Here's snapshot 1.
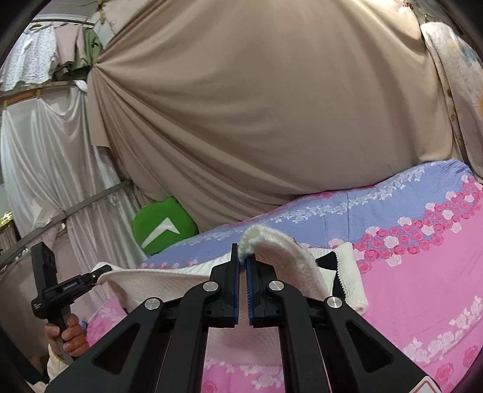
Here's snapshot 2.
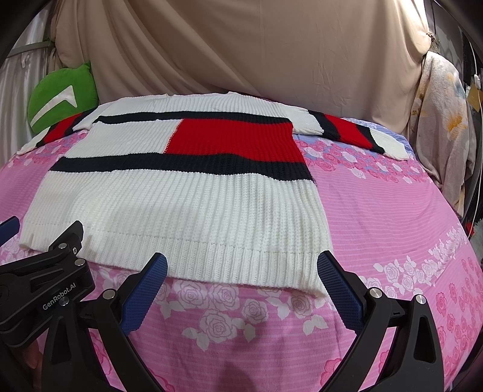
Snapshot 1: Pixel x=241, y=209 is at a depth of 0.822m.
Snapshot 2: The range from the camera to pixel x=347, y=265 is 0.191m.
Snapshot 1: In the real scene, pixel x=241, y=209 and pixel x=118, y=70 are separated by 0.903m, point to point.
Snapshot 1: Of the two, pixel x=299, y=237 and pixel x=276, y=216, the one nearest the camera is pixel x=299, y=237.
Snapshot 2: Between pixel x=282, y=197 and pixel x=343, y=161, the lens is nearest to pixel x=282, y=197.
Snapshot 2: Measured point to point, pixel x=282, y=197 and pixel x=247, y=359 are 0.192m apart.
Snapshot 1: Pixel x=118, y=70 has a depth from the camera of 0.551m.
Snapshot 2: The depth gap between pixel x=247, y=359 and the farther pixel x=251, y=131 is 0.264m.
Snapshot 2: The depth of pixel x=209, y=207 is 0.219m.
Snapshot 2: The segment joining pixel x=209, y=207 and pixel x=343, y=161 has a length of 0.332m.
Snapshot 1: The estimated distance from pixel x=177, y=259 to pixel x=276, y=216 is 0.464m.
